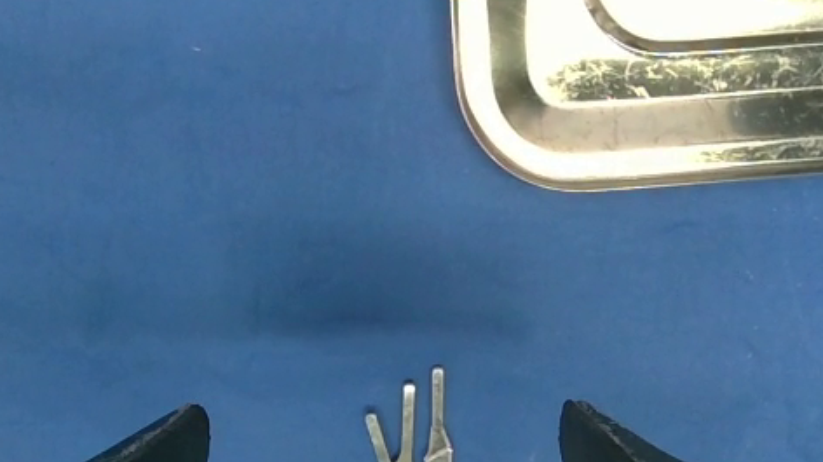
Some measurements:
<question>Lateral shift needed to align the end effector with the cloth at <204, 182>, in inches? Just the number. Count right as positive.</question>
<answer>-2.1</answer>
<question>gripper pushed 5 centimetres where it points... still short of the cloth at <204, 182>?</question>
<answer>Yes.</answer>
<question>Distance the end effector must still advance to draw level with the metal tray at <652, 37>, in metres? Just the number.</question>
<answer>0.097</answer>
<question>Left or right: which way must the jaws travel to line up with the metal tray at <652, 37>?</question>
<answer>right</answer>
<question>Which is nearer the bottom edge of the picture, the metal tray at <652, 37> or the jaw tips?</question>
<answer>The jaw tips.</answer>
